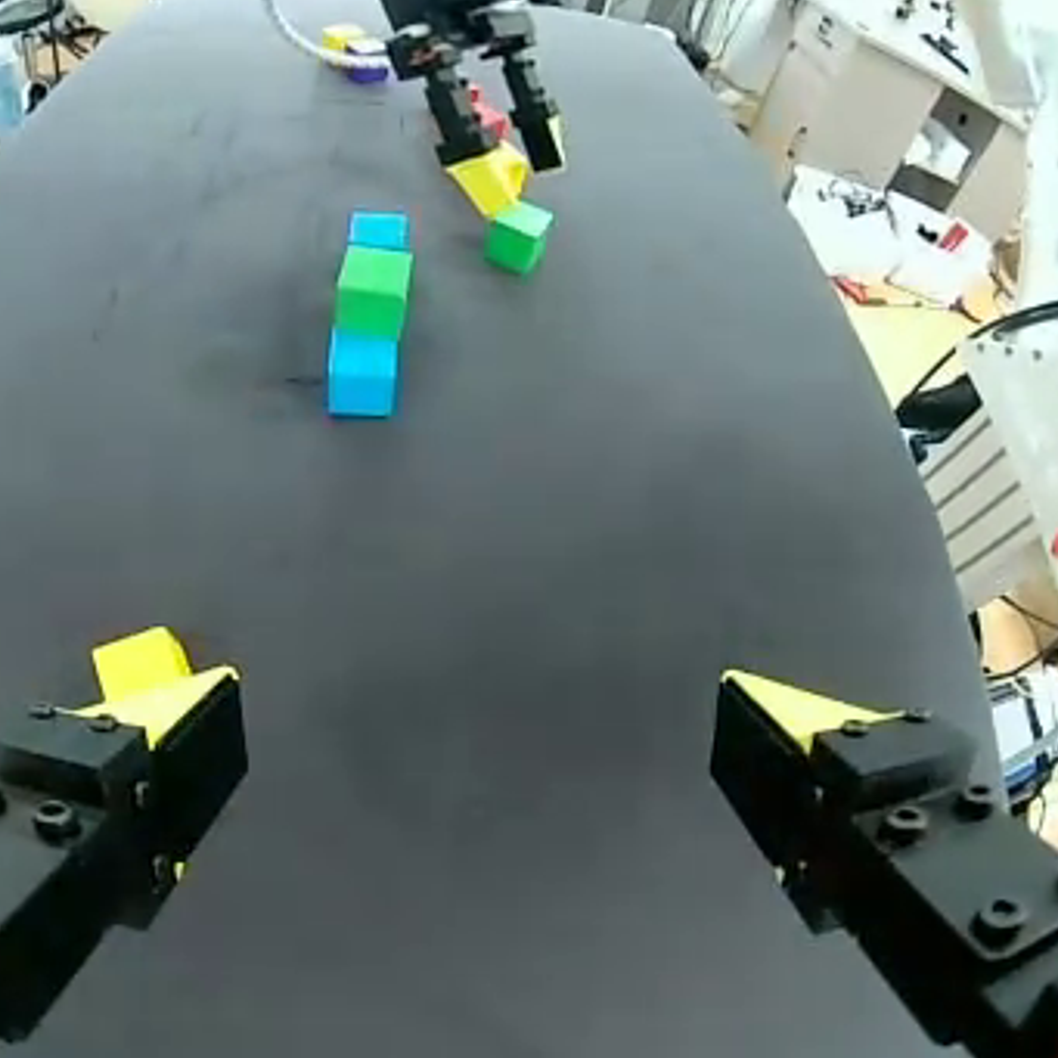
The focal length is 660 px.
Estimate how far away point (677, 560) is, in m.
0.294
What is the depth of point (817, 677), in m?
0.267
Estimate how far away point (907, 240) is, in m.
1.703
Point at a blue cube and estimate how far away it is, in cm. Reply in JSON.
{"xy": [361, 358], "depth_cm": 29.0}
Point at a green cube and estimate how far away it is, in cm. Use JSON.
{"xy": [373, 280], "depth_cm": 28.0}
